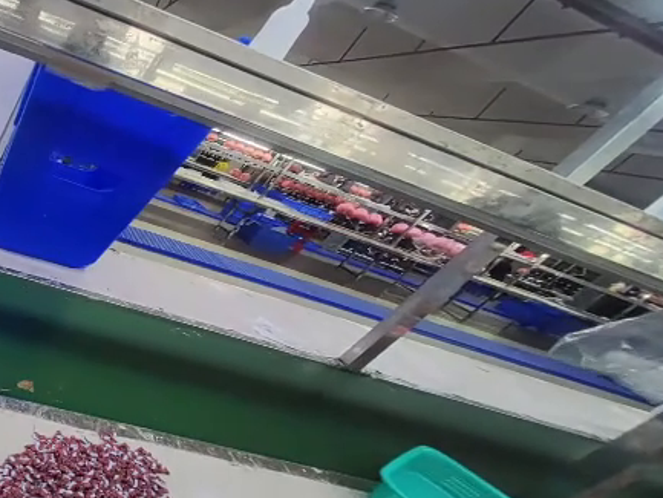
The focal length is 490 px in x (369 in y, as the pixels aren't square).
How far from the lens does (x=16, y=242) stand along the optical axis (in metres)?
0.831

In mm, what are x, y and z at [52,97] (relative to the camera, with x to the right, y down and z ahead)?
(-423, -352, 749)

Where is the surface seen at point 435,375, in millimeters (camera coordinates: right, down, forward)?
(248, 445, 1585)

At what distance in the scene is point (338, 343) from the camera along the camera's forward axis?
1367 millimetres

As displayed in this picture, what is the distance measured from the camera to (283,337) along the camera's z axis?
1.215 metres

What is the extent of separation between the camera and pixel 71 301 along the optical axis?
2.526 ft

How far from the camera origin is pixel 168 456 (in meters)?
0.530

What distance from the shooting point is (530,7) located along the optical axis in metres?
6.711

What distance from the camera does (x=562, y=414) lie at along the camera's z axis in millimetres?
1934

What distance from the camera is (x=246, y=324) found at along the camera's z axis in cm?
116.9

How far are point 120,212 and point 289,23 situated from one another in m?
0.563

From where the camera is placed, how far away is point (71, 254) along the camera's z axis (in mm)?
900

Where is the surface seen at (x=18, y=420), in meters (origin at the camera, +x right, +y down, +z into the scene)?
(-0.292, 0.241, 0.426)
